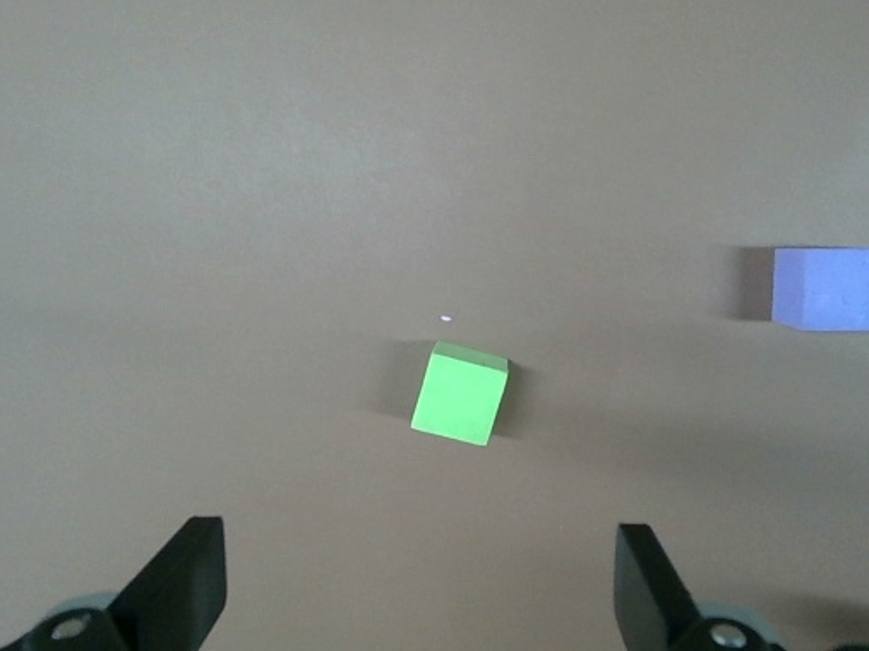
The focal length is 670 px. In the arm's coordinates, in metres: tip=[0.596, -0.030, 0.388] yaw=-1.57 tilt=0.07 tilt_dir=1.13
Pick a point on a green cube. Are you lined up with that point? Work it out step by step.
Green cube: pixel (467, 379)
Where the gripper would land: (477, 359)
Error right in the picture ≈ -0.007 m
Error up in the picture ≈ -0.014 m
Picture right, in the arm's axes = (cos(yaw), sin(yaw)) = (cos(-1.57), sin(-1.57)) = (0.001, -1.000)
Picture up, in the arm's axes = (-sin(yaw), cos(yaw)) = (1.000, 0.001)
Move = error right · picture right + error up · picture up = -0.007 · (0.001, -1.000) + (-0.014) · (1.000, 0.001) = (-0.014, 0.007) m
Target = tip + move = (0.596, -0.030) + (-0.014, 0.007) = (0.582, -0.023) m
Length of the move = √((-0.014)² + 0.007²) = 0.016 m
Lined up (within 0.02 m)? 0.016 < 0.02, so yes
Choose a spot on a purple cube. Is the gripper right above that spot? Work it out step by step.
Purple cube: pixel (828, 290)
Where the gripper would land: (477, 359)
Error right in the picture ≈ 0.256 m
Error up in the picture ≈ 0.049 m
Picture right, in the arm's axes = (cos(yaw), sin(yaw)) = (cos(-1.57), sin(-1.57)) = (0.001, -1.000)
Picture up, in the arm's axes = (-sin(yaw), cos(yaw)) = (1.000, 0.001)
Move = error right · picture right + error up · picture up = 0.256 · (0.001, -1.000) + 0.049 · (1.000, 0.001) = (0.049, -0.256) m
Target = tip + move = (0.596, -0.030) + (0.049, -0.256) = (0.645, -0.286) m
Length of the move = √(0.049² + (-0.256)²) = 0.261 m
Lined up (within 0.02 m)? 0.261 ≥ 0.02, so no
